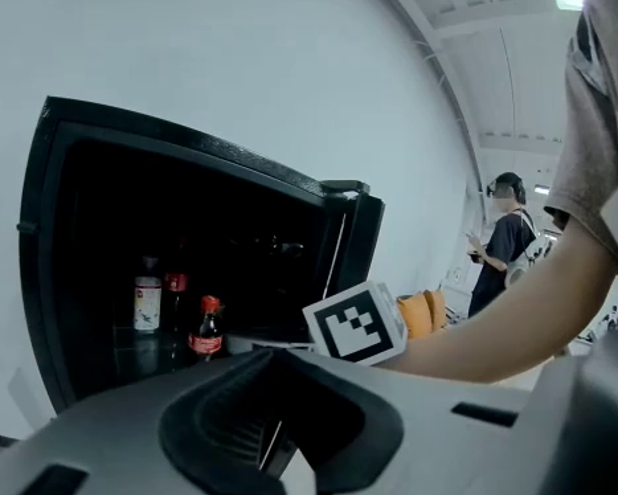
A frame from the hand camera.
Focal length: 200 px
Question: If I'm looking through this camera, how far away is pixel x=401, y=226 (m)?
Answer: 1.363 m

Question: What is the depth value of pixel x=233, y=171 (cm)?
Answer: 18.4 cm

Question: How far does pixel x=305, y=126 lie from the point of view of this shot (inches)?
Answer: 27.0 in

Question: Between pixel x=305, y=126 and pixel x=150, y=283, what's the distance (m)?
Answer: 0.714 m

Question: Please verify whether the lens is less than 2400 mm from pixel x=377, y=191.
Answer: yes

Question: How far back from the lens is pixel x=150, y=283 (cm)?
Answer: 34.4 cm

